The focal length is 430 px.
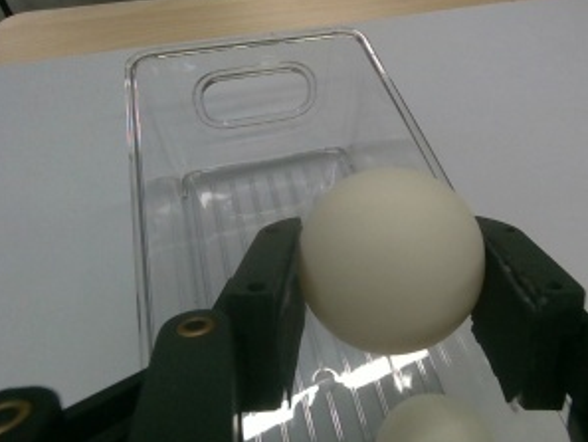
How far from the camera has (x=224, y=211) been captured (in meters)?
0.226

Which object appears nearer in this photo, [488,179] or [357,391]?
[357,391]

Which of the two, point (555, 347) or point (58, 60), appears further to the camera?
point (58, 60)

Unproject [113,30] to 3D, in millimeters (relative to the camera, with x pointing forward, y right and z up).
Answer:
(350, -137, 147)

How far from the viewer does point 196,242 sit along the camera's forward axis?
0.217 metres

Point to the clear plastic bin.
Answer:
[155,187]

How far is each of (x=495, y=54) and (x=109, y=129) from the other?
0.856 feet

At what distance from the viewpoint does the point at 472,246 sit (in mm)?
72

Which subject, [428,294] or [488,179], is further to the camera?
[488,179]

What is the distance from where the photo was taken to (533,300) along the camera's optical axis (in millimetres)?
59

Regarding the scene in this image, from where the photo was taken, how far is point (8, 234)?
226mm

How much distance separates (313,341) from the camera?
18.7 cm

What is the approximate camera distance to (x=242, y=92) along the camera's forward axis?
0.904ft

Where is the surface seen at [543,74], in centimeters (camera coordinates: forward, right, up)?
(28.2, 17.4, 10.3)

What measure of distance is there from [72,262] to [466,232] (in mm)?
197

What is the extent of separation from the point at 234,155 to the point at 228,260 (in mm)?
65

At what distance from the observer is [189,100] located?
0.203 m

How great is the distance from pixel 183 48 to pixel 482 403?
0.191 m
